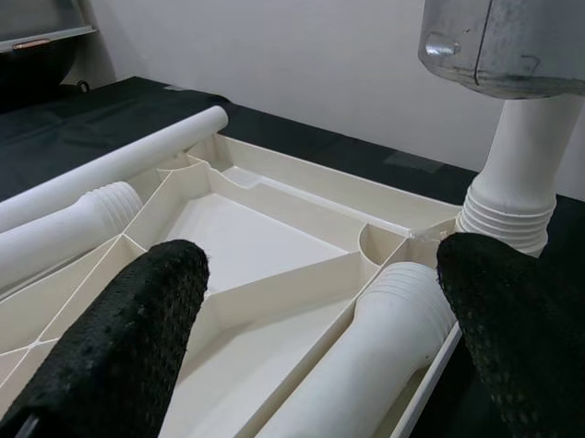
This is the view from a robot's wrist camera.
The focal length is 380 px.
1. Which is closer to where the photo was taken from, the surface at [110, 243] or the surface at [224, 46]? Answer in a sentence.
From the camera's viewpoint, the closer of the surface at [110, 243] and the surface at [224, 46] is the surface at [110, 243].
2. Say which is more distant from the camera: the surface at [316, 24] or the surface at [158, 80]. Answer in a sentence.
Depth comparison of the surface at [316, 24] and the surface at [158, 80]: the farther is the surface at [158, 80].
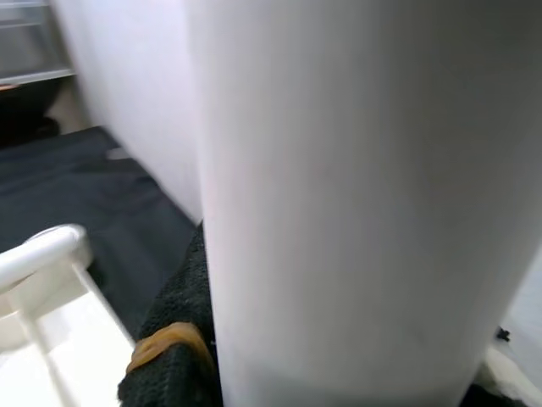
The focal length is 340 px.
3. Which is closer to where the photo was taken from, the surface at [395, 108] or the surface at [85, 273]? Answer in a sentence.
From the camera's viewpoint, the closer of the surface at [395, 108] and the surface at [85, 273] is the surface at [395, 108].
